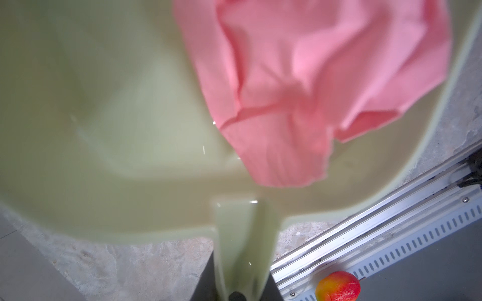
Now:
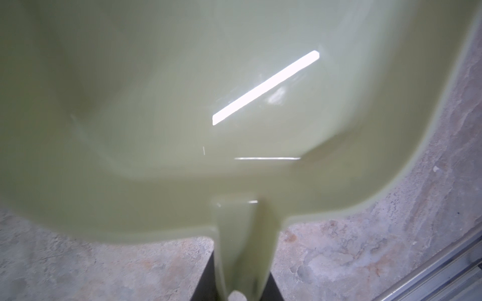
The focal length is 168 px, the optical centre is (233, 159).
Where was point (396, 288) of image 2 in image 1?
[387, 195]
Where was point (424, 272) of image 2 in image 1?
[409, 185]
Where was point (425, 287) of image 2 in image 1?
[411, 197]
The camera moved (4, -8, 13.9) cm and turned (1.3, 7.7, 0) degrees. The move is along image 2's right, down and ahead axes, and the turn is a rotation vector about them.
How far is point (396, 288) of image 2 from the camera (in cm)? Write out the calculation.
In image 1: (387, 195)
Lens distortion: small, but non-square pixels can throw off triangulation
Depth by eye ≈ 20.7 cm
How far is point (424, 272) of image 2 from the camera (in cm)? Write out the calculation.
In image 1: (409, 185)
Lens distortion: small, but non-square pixels can throw off triangulation
Depth by eye ≈ 20.9 cm
